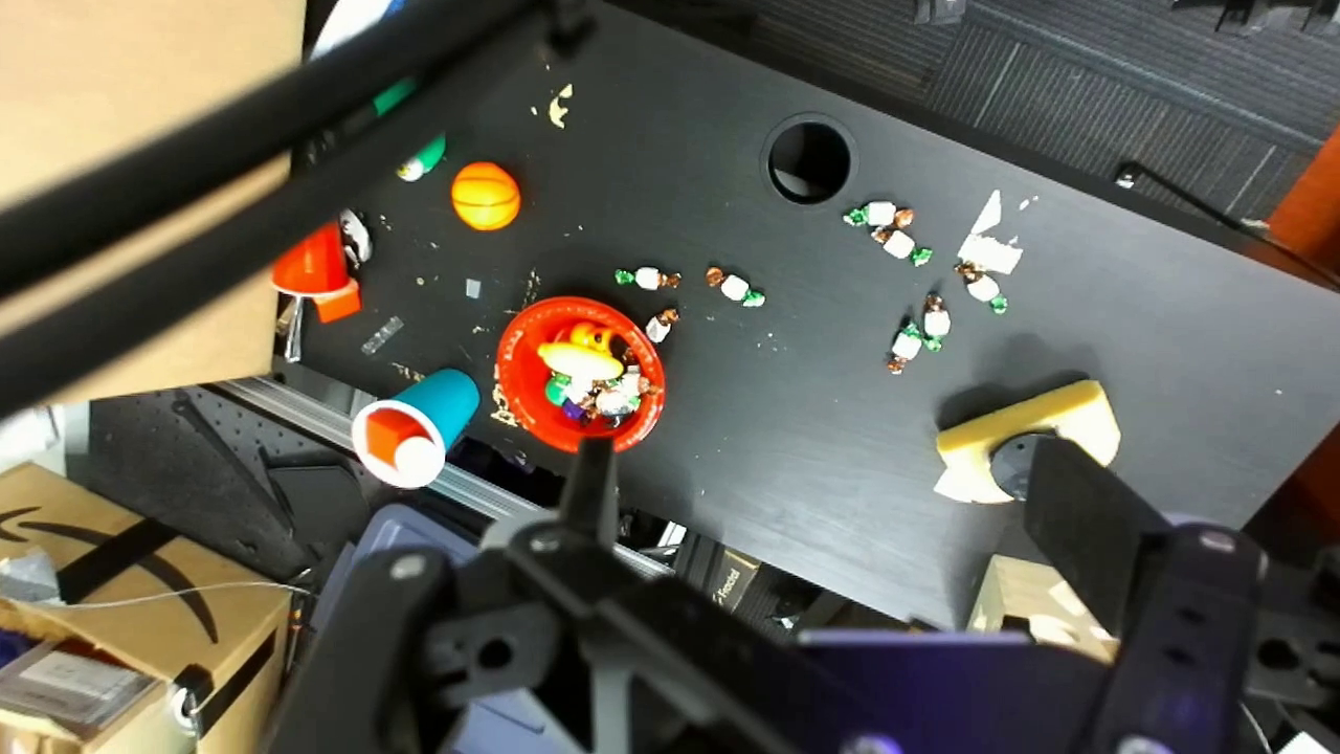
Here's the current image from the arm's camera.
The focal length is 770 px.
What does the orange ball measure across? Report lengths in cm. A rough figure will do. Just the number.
7
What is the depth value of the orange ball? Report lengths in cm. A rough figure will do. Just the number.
72
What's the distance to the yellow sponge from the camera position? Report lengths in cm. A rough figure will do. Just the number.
71
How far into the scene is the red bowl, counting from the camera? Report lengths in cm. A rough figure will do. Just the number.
79
